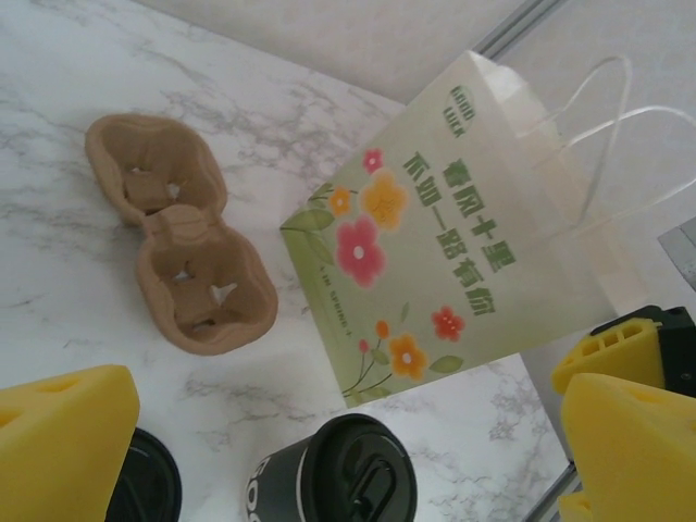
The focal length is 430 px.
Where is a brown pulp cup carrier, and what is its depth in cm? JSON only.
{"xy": [156, 169], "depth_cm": 39.1}
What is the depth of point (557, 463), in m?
0.636
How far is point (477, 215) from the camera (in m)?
0.306
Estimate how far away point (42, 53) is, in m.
0.381
